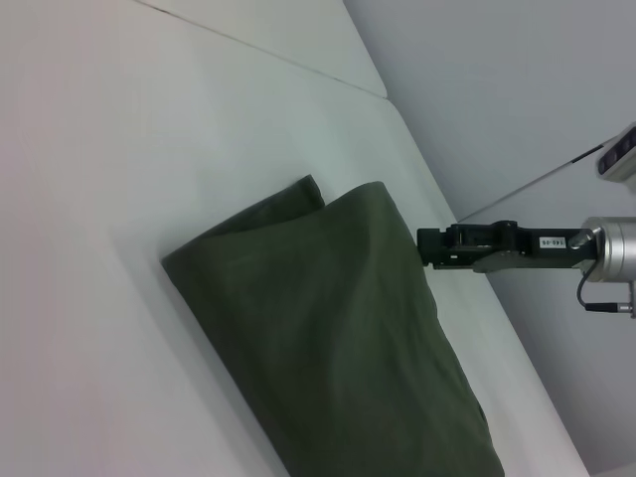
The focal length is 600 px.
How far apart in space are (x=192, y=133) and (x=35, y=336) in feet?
0.67

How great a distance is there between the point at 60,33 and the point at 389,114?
20.61 inches

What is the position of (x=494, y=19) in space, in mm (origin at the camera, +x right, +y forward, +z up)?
(244, 814, 297)

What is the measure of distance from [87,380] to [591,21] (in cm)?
74.6

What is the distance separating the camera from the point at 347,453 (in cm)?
34.1

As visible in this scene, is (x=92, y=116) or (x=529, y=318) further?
(x=529, y=318)

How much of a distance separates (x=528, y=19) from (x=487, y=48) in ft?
0.20

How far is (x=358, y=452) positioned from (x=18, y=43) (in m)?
0.29

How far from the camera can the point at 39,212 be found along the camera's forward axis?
28.5 cm

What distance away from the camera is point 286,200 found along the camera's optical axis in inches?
18.15

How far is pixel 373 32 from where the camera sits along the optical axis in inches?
35.31

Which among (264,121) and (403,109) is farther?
(403,109)

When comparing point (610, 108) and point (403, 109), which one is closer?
point (610, 108)

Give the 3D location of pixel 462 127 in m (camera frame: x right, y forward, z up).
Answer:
(0.210, 0.846, 0.160)

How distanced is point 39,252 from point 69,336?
0.04m

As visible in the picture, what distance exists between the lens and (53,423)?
24.0cm

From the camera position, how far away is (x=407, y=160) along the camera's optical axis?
78.7 cm

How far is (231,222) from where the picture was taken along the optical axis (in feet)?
1.29

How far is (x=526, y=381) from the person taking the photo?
0.74 metres

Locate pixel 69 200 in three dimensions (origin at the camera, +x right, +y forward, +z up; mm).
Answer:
(-120, 302, 21)

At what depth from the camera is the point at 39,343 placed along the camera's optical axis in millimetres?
252

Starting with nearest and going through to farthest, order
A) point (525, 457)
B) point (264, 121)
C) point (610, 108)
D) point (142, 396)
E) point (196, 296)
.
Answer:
point (142, 396), point (196, 296), point (264, 121), point (525, 457), point (610, 108)

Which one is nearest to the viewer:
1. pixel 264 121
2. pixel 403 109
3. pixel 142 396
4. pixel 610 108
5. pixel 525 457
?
pixel 142 396
